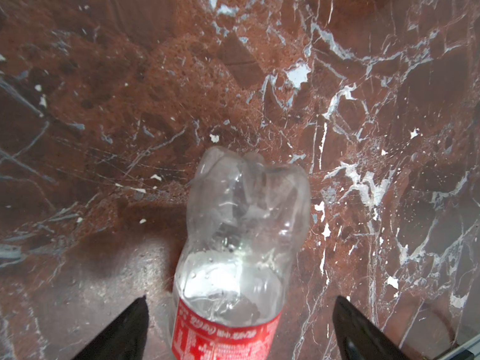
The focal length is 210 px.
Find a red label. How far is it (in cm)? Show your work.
Location: (219, 352)
Endpoints: (173, 336), (268, 351)
Size in the image = sqrt((268 - 173)^2 + (351 - 336)^2) = 96 px
Real size ≈ 4.8 cm
Distance = focal length * real size / size in the image = 210 * 4.8 / 96 = 10.5 cm
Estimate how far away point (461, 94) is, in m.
0.25
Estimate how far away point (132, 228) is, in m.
0.12
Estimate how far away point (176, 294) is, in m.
0.10
